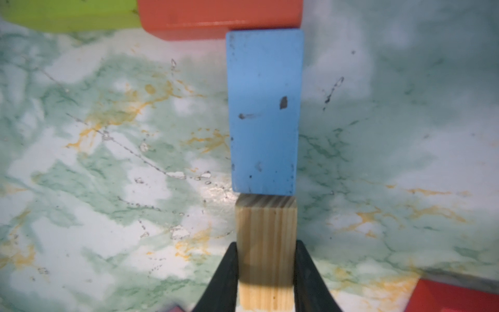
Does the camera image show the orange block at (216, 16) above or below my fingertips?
In the camera image, the orange block at (216, 16) is above the fingertips.

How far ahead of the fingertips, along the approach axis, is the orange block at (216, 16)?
Close to 1.4 centimeters.

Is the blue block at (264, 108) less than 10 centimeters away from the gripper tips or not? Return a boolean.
true

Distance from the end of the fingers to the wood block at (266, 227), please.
That's about 2.4 centimeters.

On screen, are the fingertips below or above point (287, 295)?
The fingertips appear above point (287, 295) in the photo.

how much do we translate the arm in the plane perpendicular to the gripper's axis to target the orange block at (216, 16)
The offset is 1.6 centimeters to the left and 10.1 centimeters up.

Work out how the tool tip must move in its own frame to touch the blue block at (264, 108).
Measured from the fingertips in the end effector's frame, the blue block at (264, 108) lies 0.2 centimeters to the right, 7.2 centimeters up and 0.6 centimeters forward.

